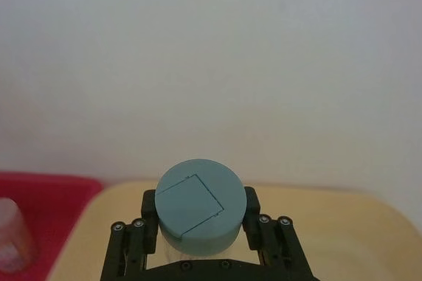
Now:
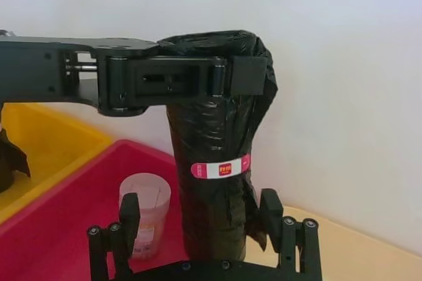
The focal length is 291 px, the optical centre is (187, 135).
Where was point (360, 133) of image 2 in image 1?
[147, 109]
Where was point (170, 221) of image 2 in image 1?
[46, 229]
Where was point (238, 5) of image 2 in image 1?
[6, 36]
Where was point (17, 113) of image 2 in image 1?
out of view
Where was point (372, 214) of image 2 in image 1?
hidden
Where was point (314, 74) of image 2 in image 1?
[92, 75]
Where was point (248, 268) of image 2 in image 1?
on the gripper
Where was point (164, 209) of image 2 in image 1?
[13, 225]
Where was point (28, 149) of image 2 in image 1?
out of view
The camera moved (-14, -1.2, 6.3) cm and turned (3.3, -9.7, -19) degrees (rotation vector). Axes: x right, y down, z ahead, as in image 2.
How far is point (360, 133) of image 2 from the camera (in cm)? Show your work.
In image 1: (147, 109)
Lens distortion: small
With the camera's turn undone = (147, 109) rotated by (-3.3, 9.7, 19) degrees = (203, 122)
Shift in x = 203 - 360 = -157 px
Pixels from centre = 203 - 187 = 16 px
Depth = (focal length · move right - pixels from centre · move ahead) / shift = (291 · (-14) - 16 · 6.3) / (-157) = (-4074 - 100.8) / (-157) = -4174.8 / (-157) = 26.6 cm
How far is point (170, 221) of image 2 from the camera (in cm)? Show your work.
In image 1: (46, 229)
Lens distortion: small
With the camera's turn undone = (46, 229) rotated by (-3.3, 9.7, 19) degrees = (77, 199)
Shift in x = 77 - 170 = -93 px
Pixels from centre = 77 - 187 = -110 px
Depth = (focal length · move right - pixels from centre · move ahead) / shift = (291 · (-14) - (-110) · 6.3) / (-93) = (-4074 - (-693)) / (-93) = -3381 / (-93) = 36.4 cm
